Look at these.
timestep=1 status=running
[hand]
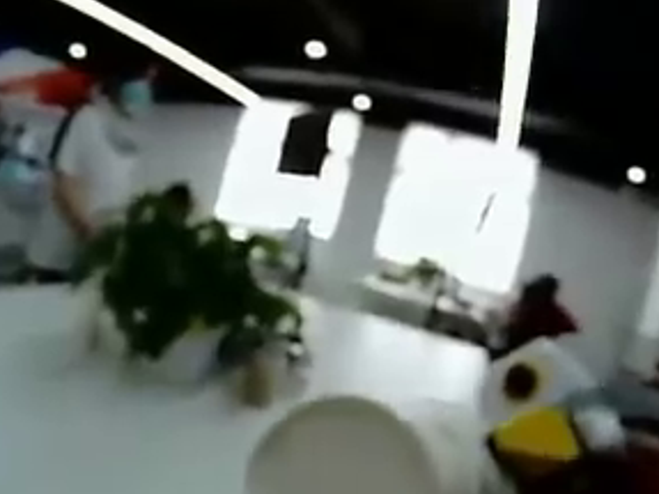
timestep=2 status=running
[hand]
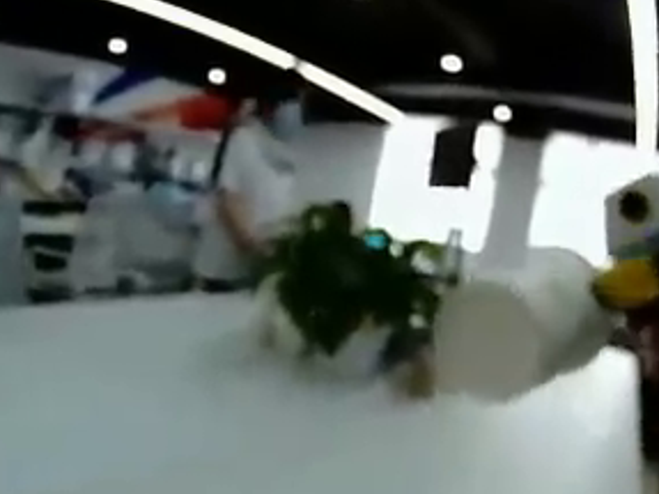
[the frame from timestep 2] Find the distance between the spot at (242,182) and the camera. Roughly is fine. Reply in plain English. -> As far as I can tell, the spot at (242,182) is 1.61 meters from the camera.
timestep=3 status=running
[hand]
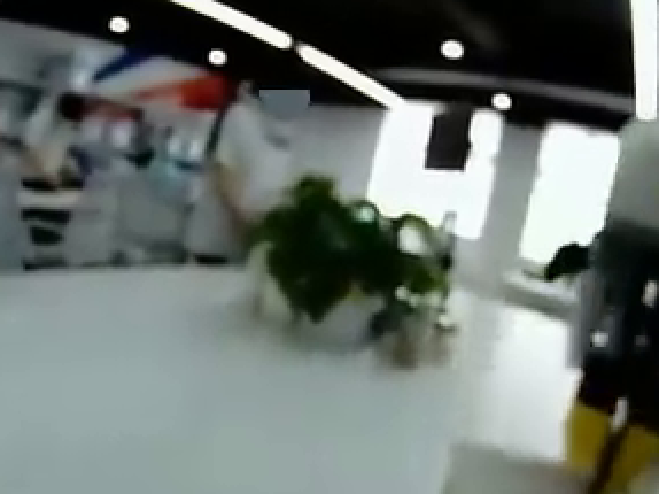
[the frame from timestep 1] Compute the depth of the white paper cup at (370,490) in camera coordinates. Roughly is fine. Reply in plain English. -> The distance from the camera to the white paper cup at (370,490) is 0.10 meters.
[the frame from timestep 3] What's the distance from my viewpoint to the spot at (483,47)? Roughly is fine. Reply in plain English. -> As far as I can tell, the spot at (483,47) is 4.29 meters from the camera.
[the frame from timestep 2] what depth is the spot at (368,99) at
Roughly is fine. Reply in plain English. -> The spot at (368,99) appears at a camera distance of 5.69 meters.
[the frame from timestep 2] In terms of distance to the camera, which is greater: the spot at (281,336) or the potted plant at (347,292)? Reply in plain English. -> In terms of distance to the camera, between the spot at (281,336) and the potted plant at (347,292) the larger belongs to the spot at (281,336).
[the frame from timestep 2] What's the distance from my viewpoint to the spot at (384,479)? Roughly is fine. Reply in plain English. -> From where the picture was taken, the spot at (384,479) is about 0.53 meters away.
